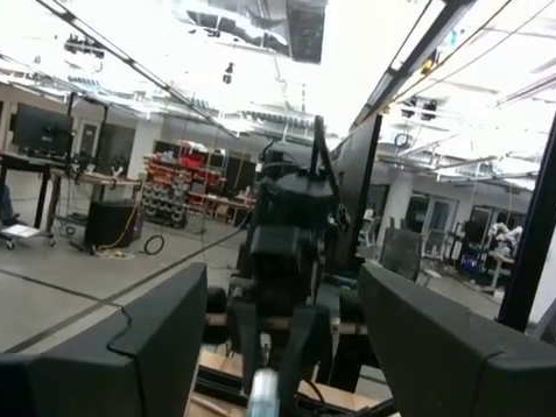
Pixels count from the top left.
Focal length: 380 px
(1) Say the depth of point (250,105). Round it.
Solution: 481 centimeters.
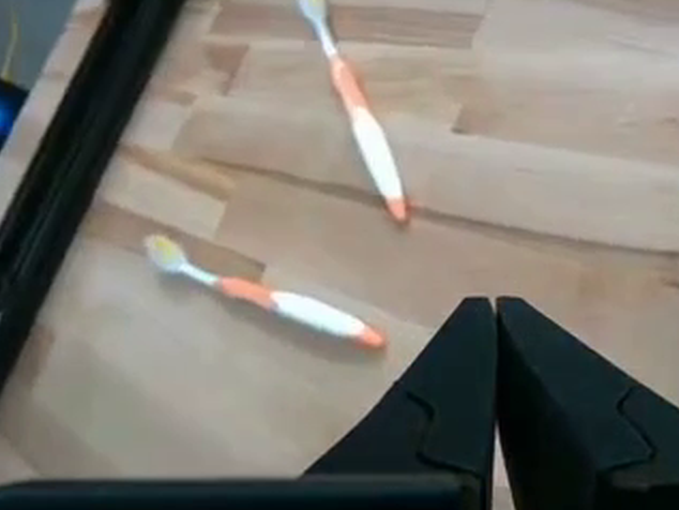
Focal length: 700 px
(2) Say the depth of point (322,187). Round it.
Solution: 37 centimeters.
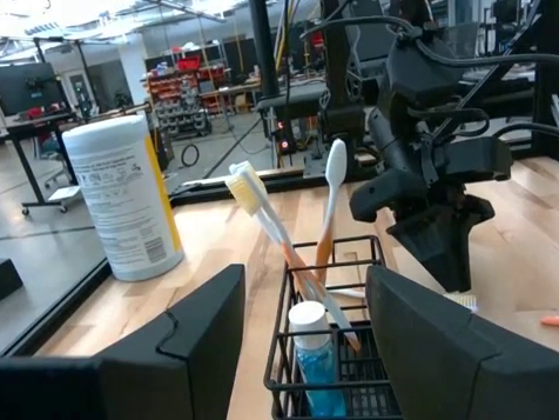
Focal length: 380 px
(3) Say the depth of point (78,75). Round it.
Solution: 439 centimeters.
